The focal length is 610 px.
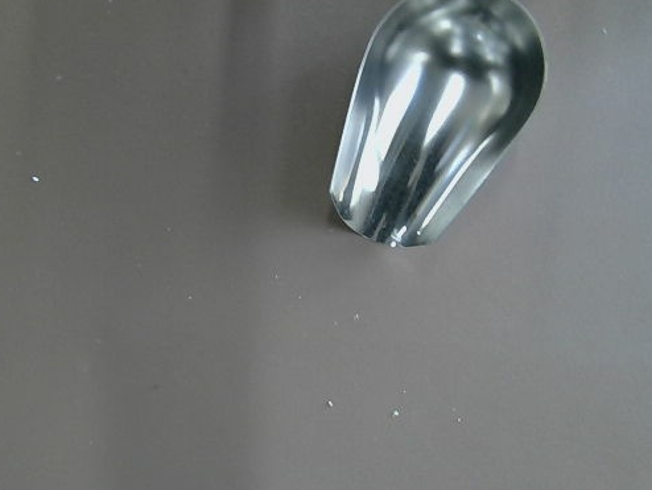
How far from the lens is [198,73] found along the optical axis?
0.372 m

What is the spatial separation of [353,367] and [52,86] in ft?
0.822

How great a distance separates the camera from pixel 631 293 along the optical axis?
37.1 cm

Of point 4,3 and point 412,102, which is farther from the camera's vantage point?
point 4,3

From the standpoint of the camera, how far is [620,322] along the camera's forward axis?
0.370 m

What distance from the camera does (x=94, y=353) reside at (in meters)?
0.364

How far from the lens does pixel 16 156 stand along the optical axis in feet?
1.206

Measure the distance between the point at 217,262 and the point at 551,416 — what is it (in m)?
0.221

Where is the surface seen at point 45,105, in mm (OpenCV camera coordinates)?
(-171, -85, 369)

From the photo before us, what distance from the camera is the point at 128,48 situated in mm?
372

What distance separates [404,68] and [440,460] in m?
0.230

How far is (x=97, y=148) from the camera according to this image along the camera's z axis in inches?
14.51

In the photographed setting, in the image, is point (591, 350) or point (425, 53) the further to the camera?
point (591, 350)

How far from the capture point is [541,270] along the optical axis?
1.216 ft

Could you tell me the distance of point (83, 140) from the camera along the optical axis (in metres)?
0.369

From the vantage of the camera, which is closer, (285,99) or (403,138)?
(403,138)

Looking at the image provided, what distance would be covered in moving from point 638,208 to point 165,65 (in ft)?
0.975

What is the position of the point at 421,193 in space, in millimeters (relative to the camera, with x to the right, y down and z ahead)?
(54, -29, 347)

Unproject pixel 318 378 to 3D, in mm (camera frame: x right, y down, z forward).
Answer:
(-4, 80, 366)

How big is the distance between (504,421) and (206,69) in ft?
0.913

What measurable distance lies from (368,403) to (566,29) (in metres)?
0.254
